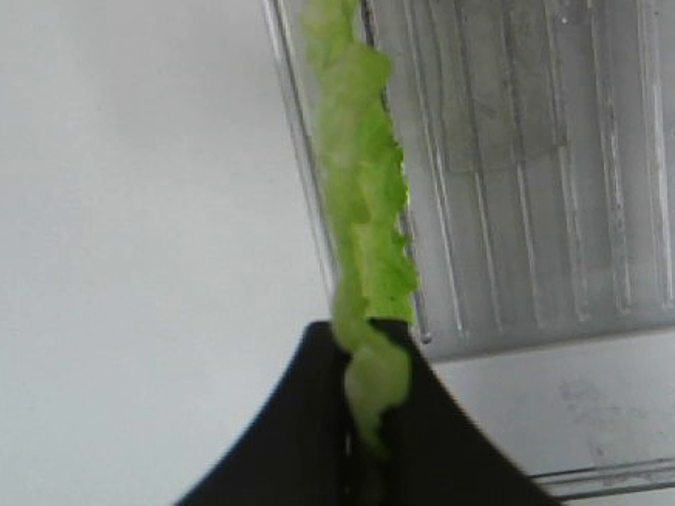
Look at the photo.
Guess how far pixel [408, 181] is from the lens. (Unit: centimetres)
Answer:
approximately 19.9 centimetres
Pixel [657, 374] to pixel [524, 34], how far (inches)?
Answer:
approximately 4.1 inches
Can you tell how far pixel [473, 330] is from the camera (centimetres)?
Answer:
approximately 21.7 centimetres
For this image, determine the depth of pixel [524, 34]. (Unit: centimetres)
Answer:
approximately 18.2 centimetres
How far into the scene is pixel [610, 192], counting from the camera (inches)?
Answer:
approximately 7.8 inches
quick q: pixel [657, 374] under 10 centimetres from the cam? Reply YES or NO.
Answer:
NO
